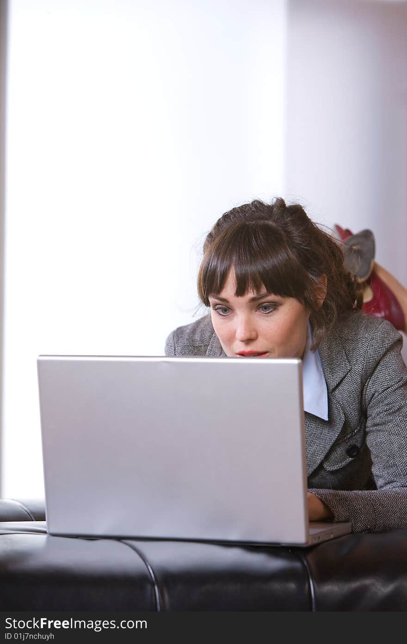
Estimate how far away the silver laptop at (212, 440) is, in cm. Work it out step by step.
Endpoints: (47, 518), (350, 524)
True size ≈ 38.1 cm
Size in pixels = √((350 - 47)² + (524 - 518)²) = 303 px
Focal length ≈ 1720 px
Distance = focal length · true size / size in pixels = 1720 · 38.1 / 303 = 216.3 cm
